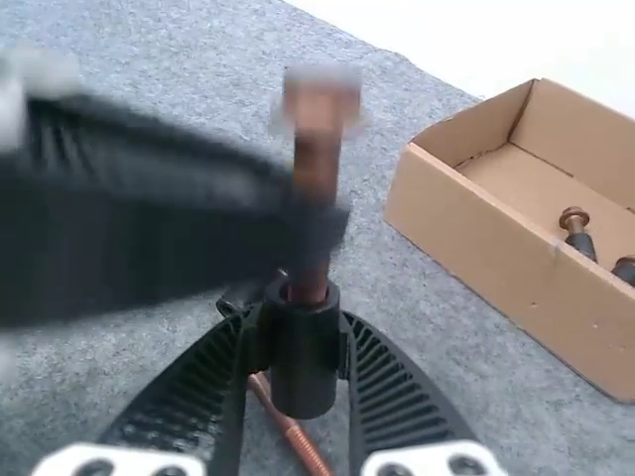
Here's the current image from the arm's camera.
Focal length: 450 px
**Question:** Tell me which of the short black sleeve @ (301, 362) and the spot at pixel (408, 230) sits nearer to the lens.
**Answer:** the short black sleeve @ (301, 362)

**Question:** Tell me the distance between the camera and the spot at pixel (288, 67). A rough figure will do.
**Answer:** 0.47 metres

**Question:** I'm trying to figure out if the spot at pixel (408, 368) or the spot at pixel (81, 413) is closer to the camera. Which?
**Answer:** the spot at pixel (408, 368)

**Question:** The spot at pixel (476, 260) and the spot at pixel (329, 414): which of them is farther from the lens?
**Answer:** the spot at pixel (476, 260)

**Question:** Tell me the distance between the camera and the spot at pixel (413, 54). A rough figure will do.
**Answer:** 0.52 metres

